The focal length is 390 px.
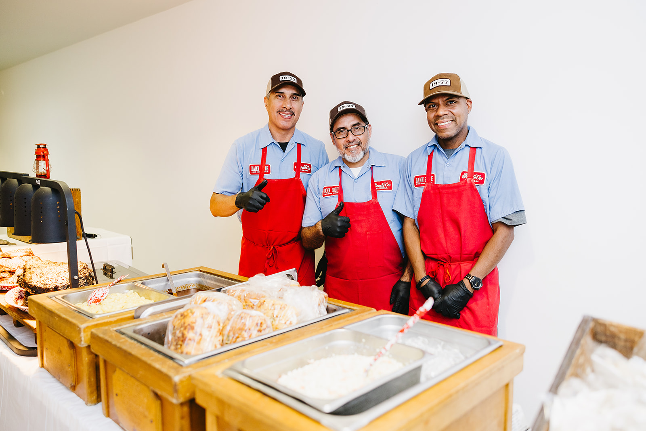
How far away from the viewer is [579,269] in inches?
81.5

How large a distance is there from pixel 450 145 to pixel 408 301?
89 centimetres

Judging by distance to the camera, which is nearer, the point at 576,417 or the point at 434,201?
the point at 576,417

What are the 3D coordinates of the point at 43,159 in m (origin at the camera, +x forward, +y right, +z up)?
(2.33, -1.66, 0.33)

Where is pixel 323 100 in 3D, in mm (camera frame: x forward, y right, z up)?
(3111, 5, 912)

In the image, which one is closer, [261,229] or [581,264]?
[581,264]

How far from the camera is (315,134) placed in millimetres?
3188

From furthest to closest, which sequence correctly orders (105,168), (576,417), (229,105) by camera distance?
(105,168) → (229,105) → (576,417)

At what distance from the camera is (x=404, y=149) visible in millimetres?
2697

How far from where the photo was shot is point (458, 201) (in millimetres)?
1971

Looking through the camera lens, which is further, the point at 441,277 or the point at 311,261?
the point at 311,261

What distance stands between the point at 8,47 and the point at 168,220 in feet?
14.3

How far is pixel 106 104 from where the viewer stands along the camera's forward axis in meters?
5.37

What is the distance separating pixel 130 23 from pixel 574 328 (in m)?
5.54

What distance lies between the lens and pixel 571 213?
209 centimetres

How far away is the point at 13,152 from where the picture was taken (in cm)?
746

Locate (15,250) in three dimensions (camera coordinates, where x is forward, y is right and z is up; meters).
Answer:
(2.45, -1.92, -0.22)

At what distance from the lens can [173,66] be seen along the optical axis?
434 cm

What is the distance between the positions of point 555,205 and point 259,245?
1.72 meters

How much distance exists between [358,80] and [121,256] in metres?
2.27

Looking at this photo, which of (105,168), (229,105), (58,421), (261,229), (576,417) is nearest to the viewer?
(576,417)

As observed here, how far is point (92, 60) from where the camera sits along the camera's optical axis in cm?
556

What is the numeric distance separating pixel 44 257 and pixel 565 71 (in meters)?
3.41
